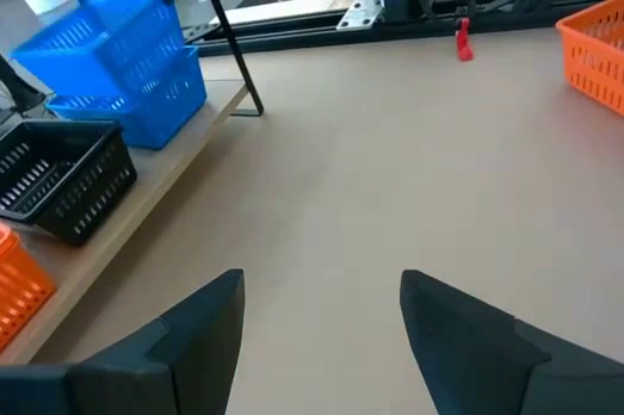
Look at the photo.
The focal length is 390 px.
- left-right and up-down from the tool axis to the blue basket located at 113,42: 157 mm left, 84 mm up
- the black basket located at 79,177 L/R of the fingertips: Left
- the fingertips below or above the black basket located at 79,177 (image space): Below
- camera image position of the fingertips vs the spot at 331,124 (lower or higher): Lower
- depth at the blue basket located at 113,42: 320 mm
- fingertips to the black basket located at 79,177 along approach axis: 203 mm
